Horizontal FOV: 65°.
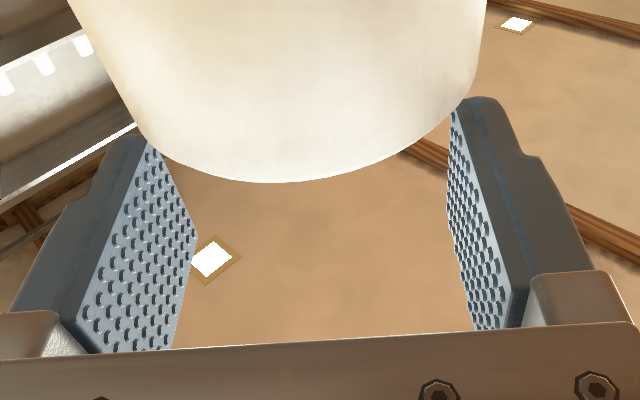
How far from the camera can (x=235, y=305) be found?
2626 millimetres

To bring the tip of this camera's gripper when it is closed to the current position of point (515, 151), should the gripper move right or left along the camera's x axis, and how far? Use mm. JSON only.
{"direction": "right", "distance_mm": 41}

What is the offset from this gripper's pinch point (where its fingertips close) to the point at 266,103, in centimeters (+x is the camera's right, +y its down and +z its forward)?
(-0.6, -0.9, -5.2)

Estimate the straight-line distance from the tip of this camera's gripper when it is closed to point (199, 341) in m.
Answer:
2.546

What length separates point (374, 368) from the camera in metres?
0.064

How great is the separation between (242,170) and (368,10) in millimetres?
36

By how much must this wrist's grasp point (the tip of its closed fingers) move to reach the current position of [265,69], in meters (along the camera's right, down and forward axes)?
(-0.005, -0.013, -0.056)

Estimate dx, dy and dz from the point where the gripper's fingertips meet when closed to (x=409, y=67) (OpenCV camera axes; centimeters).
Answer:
(1.7, -1.5, -5.0)

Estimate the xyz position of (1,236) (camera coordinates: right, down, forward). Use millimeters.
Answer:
(-2051, 235, 3258)

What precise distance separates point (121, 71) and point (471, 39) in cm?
6.2

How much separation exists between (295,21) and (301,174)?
0.096 ft

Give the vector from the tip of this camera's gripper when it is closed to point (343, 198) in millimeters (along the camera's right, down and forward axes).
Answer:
(145, -3, 2938)

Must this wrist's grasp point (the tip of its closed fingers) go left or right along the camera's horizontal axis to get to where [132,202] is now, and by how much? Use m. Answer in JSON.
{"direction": "left", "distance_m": 0.038}

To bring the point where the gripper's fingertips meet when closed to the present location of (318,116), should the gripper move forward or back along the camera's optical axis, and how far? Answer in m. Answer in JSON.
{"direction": "back", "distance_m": 0.049}

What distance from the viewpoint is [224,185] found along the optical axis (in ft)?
10.847

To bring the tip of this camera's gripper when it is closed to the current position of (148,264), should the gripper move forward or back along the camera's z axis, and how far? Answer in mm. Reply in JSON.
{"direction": "back", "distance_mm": 18}

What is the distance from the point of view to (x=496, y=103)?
110mm

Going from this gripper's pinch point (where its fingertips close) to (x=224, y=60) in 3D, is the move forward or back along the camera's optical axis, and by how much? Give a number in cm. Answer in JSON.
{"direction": "back", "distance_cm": 5.7}

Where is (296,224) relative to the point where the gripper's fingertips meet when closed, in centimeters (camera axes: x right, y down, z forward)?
(-13.5, 15.0, 284.0)

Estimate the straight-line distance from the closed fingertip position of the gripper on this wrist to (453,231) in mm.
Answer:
39
